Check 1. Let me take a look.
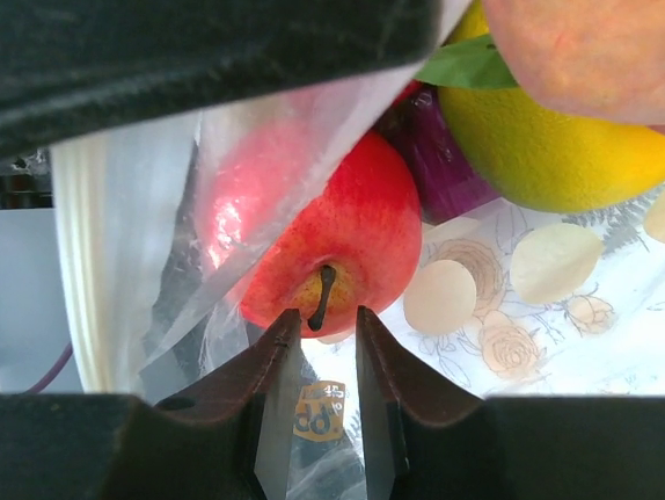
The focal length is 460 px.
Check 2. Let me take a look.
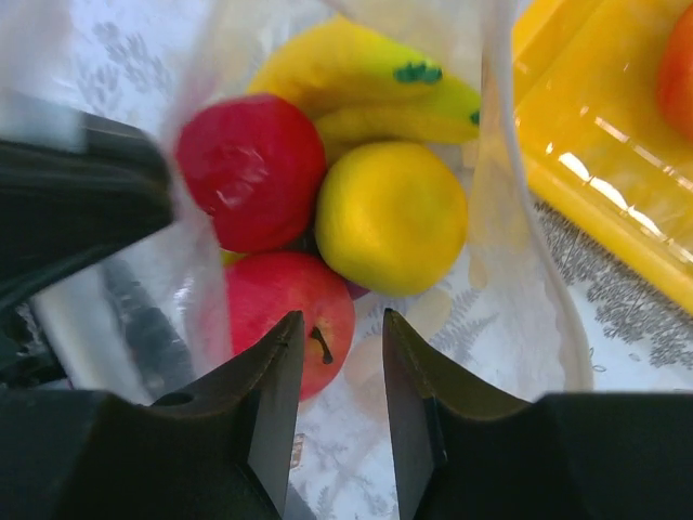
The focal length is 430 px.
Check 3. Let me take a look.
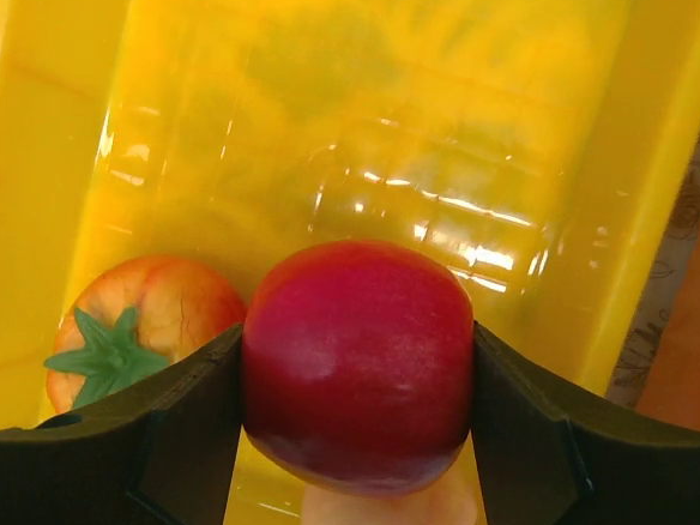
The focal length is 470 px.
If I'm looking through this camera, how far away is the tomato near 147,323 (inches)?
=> 6.5in
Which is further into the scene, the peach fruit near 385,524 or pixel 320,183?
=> Pixel 320,183
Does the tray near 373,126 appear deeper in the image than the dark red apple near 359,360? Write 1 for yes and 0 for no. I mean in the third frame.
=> 1
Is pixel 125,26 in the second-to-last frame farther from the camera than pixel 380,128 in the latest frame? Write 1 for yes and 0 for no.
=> 1
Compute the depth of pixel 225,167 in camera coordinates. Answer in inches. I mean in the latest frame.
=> 8.8in
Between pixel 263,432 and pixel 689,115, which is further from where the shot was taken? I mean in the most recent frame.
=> Pixel 689,115
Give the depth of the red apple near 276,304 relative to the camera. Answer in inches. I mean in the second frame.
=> 7.7in
